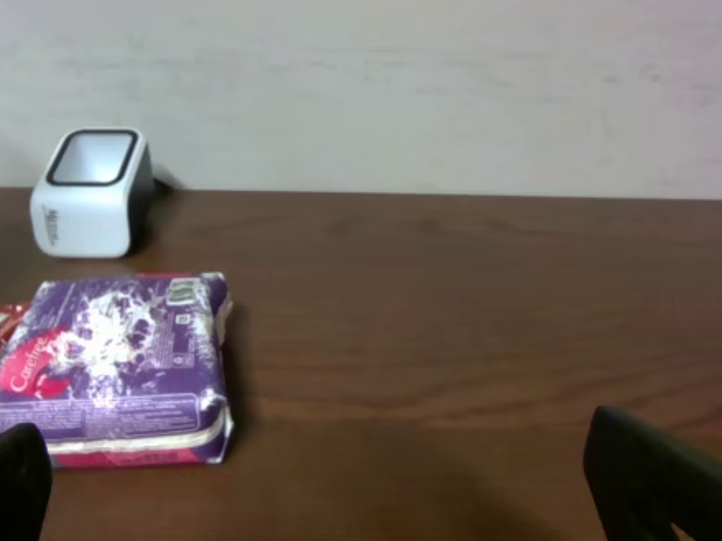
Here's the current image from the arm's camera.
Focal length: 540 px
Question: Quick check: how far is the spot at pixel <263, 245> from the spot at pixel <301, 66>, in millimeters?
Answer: 188mm

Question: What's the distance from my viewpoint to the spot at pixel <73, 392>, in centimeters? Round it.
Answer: 25cm

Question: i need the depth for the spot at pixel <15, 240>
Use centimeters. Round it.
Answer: 48cm

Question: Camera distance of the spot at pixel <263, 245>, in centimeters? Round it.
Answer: 49cm

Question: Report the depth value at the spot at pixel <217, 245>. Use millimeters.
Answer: 489mm

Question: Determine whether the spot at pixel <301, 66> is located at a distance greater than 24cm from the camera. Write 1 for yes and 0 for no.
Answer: 1

